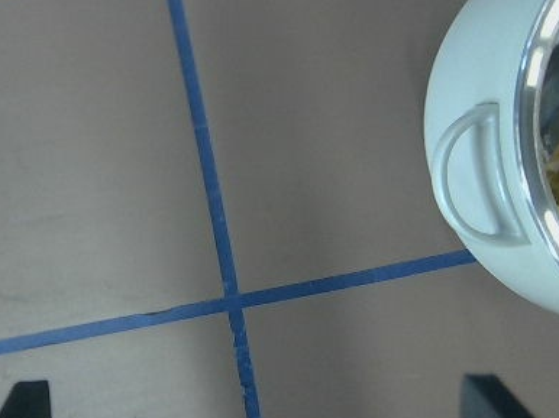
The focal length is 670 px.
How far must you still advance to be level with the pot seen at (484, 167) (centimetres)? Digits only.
18.7
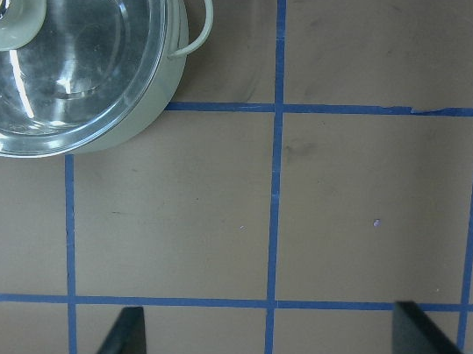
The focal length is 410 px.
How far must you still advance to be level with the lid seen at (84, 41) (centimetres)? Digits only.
22.8
